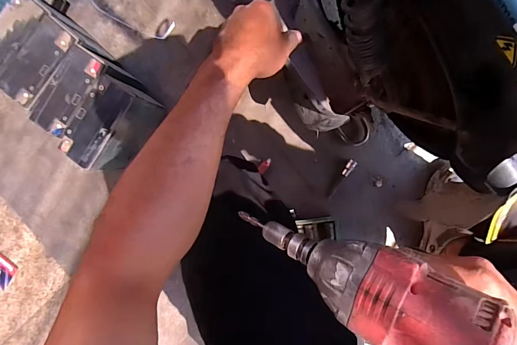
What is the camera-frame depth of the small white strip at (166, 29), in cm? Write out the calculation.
Opposite edges: (171, 19), (158, 39)
Actual size parallel to the image plane ≈ 5.6 cm
Size in the image = sqrt((171 - 158)^2 + (39 - 19)^2) = 24 px
Focal length ≈ 330 px
Distance from the camera = focal length * actual size / size in the image = 330 * 5.6 / 24 = 77.0 cm
